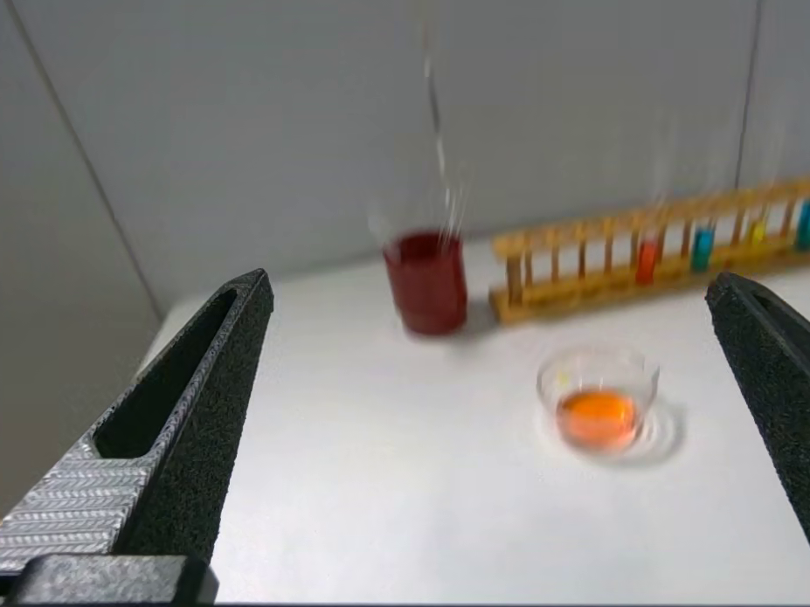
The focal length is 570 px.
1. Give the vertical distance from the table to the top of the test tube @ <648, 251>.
1.7 inches
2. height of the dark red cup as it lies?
3.4 inches
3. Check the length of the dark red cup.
4.3 inches
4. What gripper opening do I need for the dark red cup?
2.8 inches
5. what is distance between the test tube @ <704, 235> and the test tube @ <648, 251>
2.3 inches
